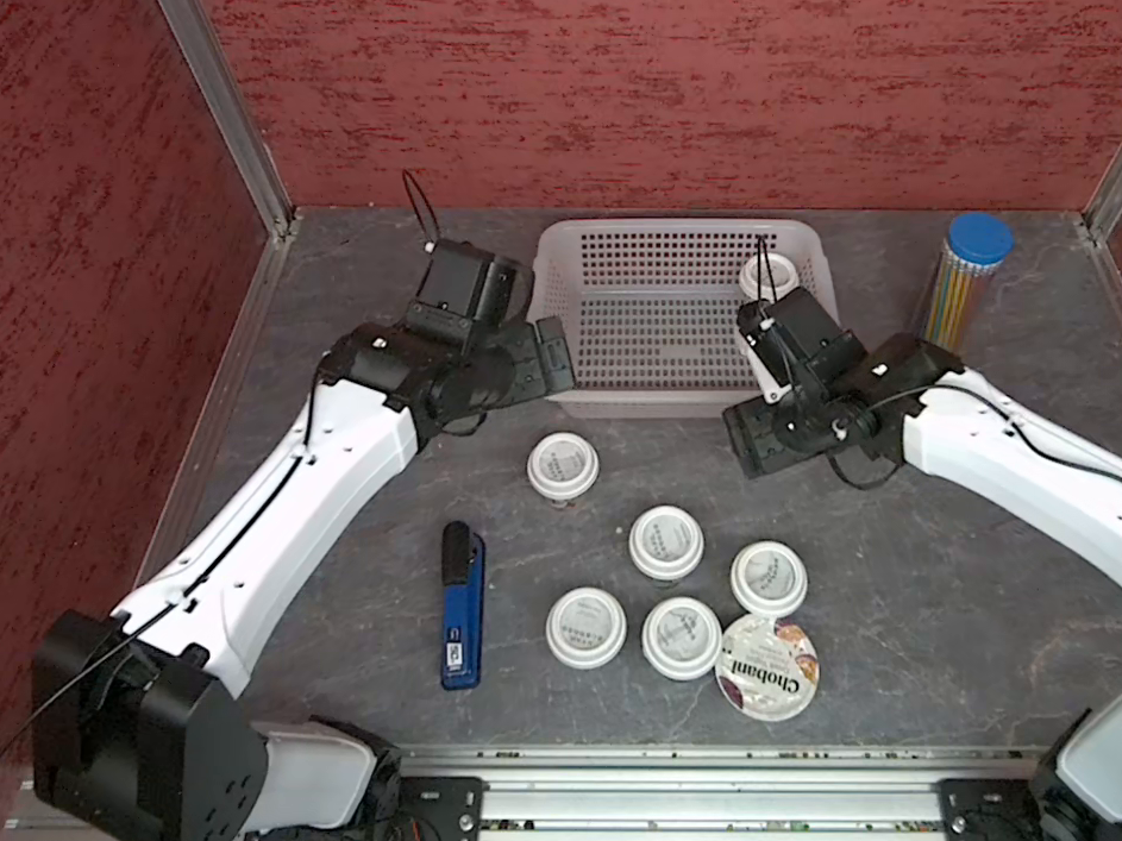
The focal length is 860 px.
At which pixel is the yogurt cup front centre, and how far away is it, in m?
(681, 635), 0.800 m
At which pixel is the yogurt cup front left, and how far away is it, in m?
(587, 628), 0.803 m
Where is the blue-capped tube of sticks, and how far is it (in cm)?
(976, 243), 93.6 cm
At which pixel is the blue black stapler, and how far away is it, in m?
(463, 551), 0.873 m
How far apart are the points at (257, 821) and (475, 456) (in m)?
0.482
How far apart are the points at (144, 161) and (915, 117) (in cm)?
93.7
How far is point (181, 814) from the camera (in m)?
0.404
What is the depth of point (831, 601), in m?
0.890
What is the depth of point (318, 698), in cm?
82.5
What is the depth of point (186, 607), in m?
0.429
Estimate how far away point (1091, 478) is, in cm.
49.5
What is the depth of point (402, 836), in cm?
74.2
